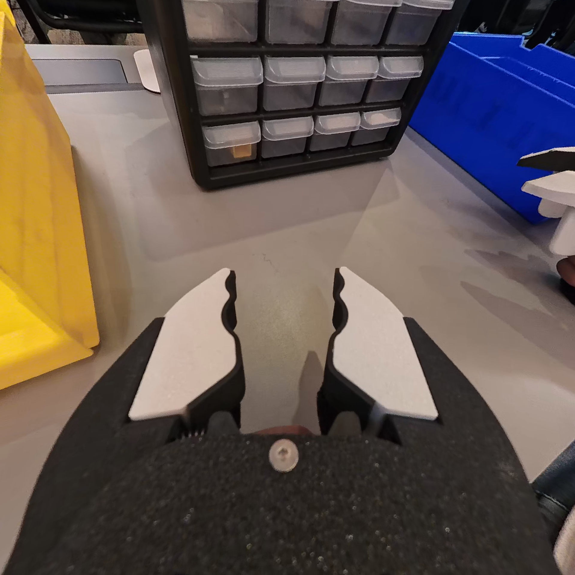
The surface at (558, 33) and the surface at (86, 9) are 440.8 cm apart.
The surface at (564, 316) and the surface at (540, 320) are 3.0 cm apart.
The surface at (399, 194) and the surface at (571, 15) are 446.7 cm apart.
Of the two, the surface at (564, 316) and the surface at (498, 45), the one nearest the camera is the surface at (564, 316).
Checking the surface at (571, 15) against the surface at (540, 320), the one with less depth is the surface at (540, 320).
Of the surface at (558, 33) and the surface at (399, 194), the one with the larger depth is the surface at (558, 33).
